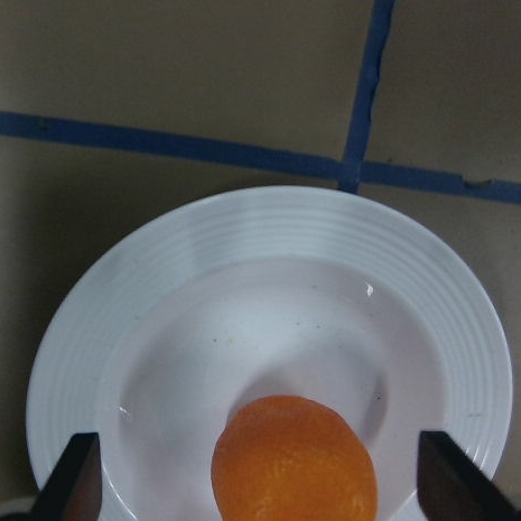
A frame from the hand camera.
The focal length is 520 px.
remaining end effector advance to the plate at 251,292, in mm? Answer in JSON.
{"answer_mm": 80}
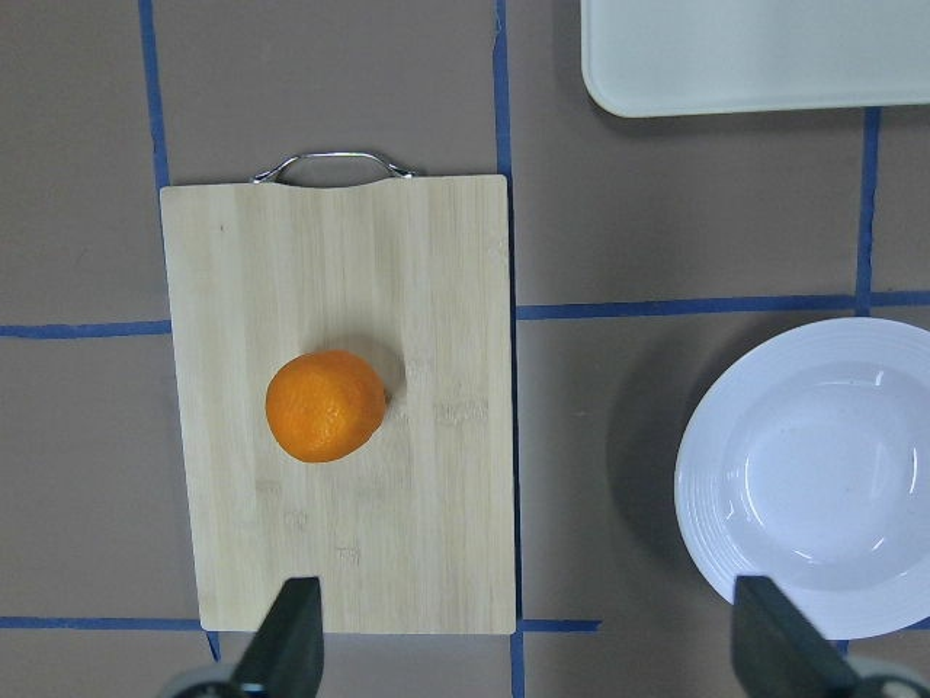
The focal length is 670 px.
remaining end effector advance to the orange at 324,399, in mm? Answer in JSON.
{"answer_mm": 259}
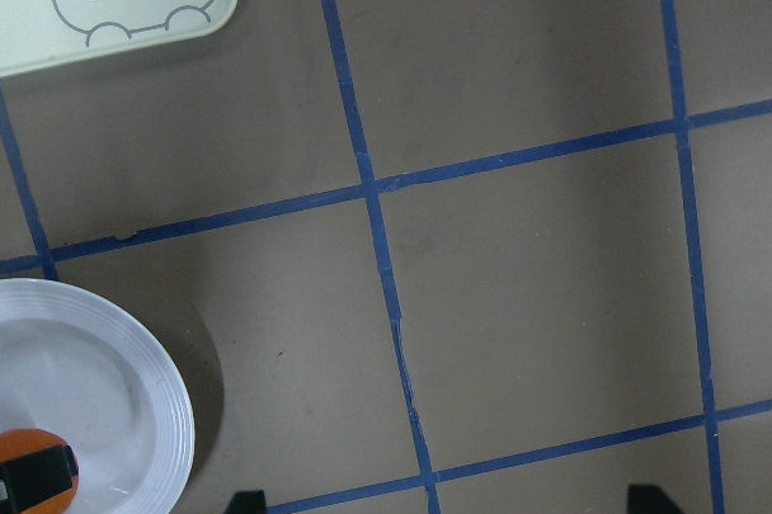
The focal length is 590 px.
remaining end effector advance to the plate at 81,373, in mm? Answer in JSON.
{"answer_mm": 284}
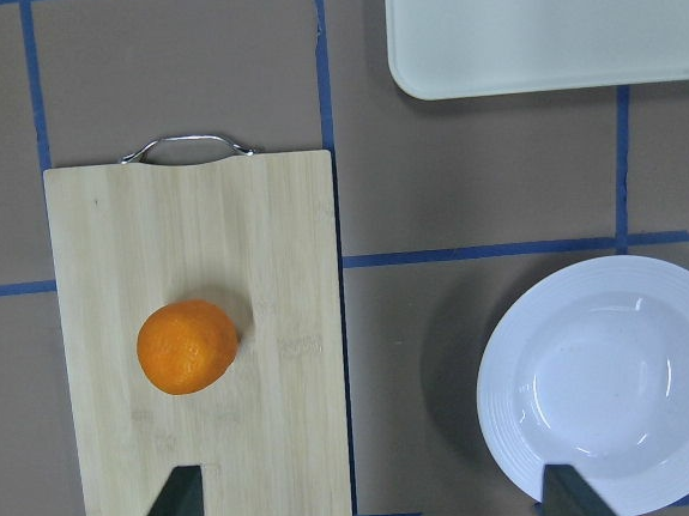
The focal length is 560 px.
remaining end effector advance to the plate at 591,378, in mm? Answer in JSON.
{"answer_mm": 318}
